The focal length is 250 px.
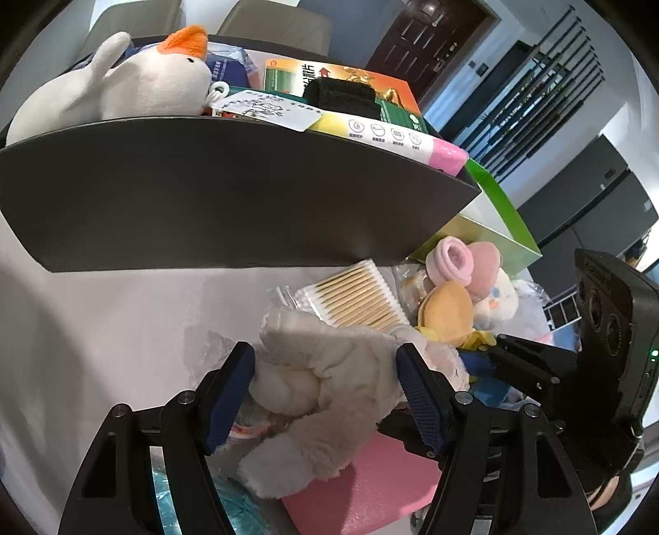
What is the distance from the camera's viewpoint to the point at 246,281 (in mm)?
173

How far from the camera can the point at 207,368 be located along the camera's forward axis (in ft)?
0.442

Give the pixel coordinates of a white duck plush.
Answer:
[135, 82]

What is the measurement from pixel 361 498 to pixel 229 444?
0.085 m

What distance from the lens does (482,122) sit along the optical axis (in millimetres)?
1454

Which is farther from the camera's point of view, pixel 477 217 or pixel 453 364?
pixel 477 217

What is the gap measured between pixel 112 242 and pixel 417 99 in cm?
333.9

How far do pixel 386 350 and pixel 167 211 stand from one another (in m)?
0.129

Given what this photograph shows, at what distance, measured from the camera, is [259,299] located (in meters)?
0.170

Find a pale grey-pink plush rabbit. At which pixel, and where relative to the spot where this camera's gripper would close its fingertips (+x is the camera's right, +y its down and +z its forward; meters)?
(342, 370), offset (0.007, 0.005, -0.021)

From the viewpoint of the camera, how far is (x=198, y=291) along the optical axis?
0.508 ft

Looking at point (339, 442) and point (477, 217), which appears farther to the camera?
point (477, 217)

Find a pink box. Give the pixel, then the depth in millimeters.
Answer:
(370, 486), 112 millimeters

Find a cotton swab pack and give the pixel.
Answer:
(354, 297)

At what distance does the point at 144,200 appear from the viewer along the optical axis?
94 mm

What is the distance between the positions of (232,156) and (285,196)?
37mm

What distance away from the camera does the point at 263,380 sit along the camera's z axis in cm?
10.8

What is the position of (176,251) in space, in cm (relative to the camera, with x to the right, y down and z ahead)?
(-9.4, -1.9, 13.8)

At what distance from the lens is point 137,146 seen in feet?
0.223

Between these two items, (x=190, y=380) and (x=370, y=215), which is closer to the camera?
(x=190, y=380)

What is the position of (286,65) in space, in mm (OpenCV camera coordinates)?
(-36, -191, 161)

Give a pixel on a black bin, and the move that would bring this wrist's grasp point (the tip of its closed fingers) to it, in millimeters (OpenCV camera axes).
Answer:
(206, 198), offset (-58, -75, -22)
